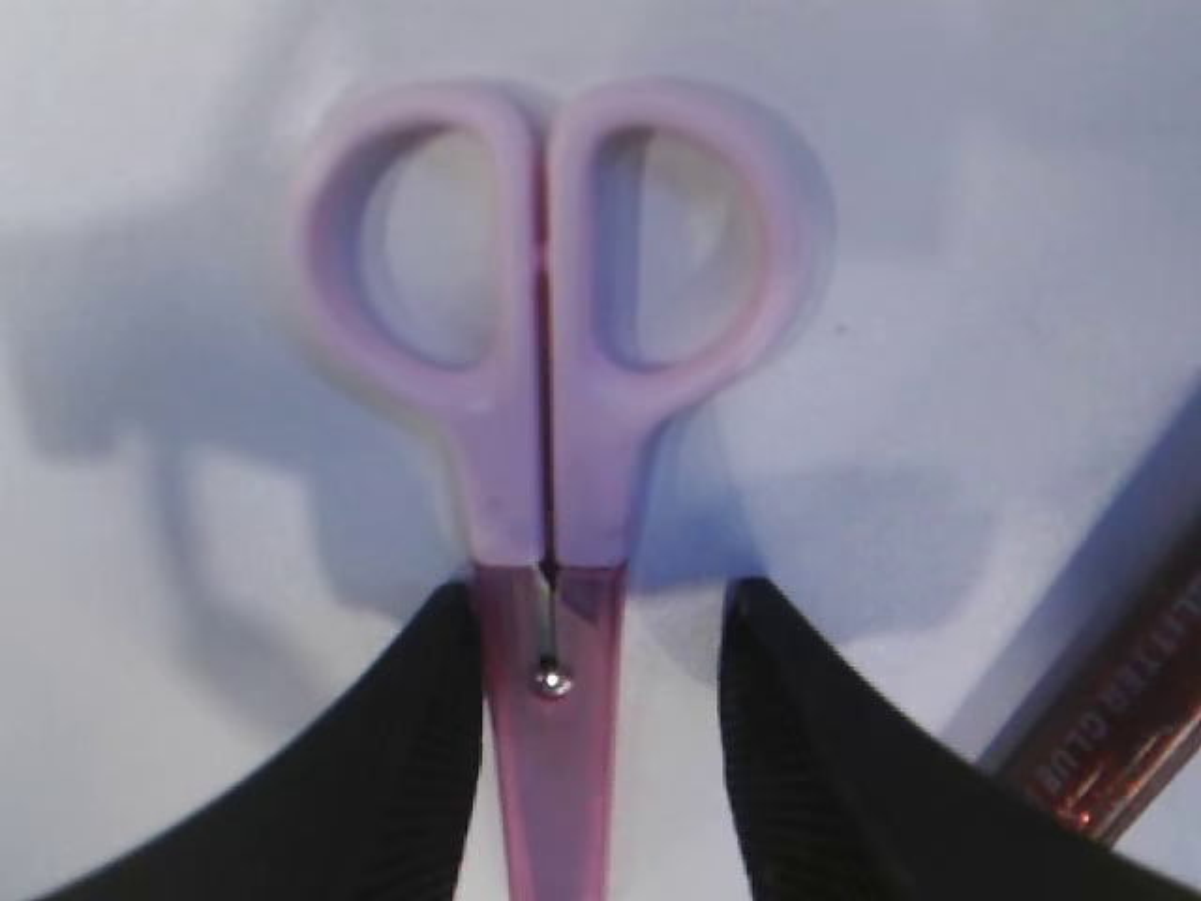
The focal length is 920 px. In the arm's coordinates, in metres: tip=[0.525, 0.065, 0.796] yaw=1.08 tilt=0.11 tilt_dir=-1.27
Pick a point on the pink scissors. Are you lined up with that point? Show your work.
Pink scissors: at (554, 472)
Going straight down, the gripper lands at: (595, 608)
Offset right in the image ≈ -0.004 m
Offset up in the image ≈ 0.023 m
Image right, in the arm's axes = (cos(yaw), sin(yaw)) = (cos(1.08), sin(1.08)) = (0.471, 0.882)
Image up, in the arm's axes = (-sin(yaw), cos(yaw)) = (-0.882, 0.471)
Move = offset right × image right + offset up × image up = -0.004 × (0.471, 0.882) + 0.023 × (-0.882, 0.471) = (-0.022, 0.007) m
New position = tip + move = (0.525, 0.065) + (-0.022, 0.007) = (0.503, 0.072) m
Length of the move = √((-0.022)² + 0.007²) = 0.023 m
Lined up (within 0.02 m)? 0.023 ≥ 0.02, so no
